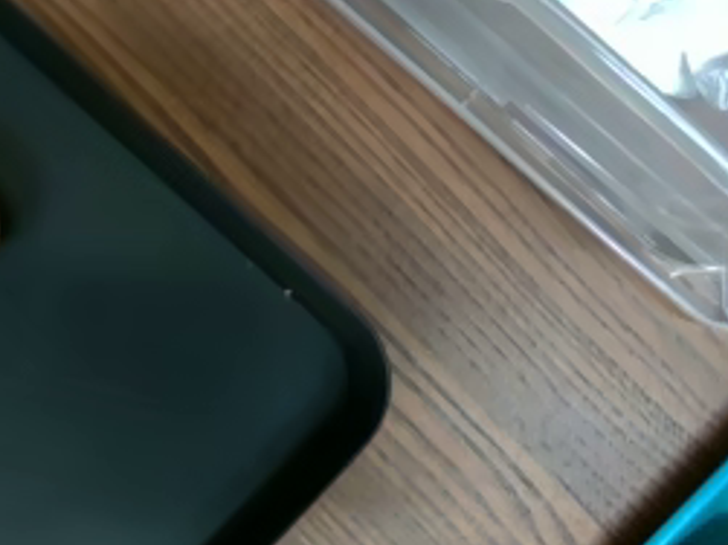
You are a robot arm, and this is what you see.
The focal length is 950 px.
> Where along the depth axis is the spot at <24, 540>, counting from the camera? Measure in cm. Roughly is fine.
Depth: 29 cm.
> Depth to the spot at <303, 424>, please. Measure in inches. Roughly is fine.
The spot at <303, 424> sits about 12 in away.
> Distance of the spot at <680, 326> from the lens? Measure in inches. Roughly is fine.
Roughly 12 in from the viewpoint.
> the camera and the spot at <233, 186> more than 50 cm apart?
no
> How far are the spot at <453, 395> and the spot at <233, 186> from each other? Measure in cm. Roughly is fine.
10 cm or so.
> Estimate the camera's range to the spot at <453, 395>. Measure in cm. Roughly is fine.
30 cm.
